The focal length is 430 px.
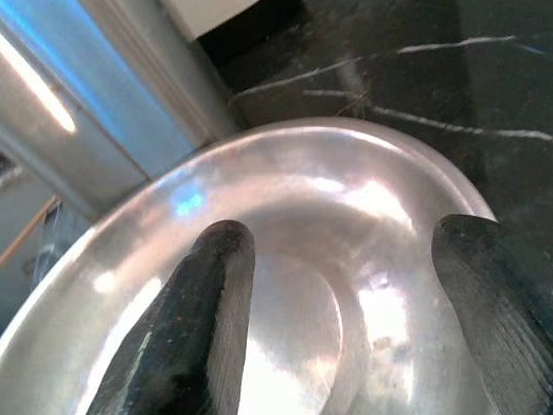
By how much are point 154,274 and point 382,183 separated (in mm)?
122

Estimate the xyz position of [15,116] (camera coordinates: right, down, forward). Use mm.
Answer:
(-125, -44, 206)

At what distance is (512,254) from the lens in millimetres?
72

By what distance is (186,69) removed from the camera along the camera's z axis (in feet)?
0.723

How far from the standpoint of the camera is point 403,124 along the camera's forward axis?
8.12 inches

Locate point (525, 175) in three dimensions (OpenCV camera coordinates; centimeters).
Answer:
(9.6, -1.2, 15.5)

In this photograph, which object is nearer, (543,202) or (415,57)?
(543,202)

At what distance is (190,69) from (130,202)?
0.076 metres

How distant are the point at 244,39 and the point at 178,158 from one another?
0.188 m

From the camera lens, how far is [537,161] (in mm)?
157

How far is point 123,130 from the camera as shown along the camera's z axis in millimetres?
217

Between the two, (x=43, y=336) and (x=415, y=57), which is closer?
(x=43, y=336)

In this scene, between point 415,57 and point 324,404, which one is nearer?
point 324,404

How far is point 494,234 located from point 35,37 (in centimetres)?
19.7

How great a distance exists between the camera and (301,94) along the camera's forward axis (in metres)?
0.273

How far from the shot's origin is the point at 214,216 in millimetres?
210

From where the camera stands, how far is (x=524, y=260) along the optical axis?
70 millimetres

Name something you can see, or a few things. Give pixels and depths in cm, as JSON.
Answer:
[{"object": "plate", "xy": [291, 326], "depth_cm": 15.8}]
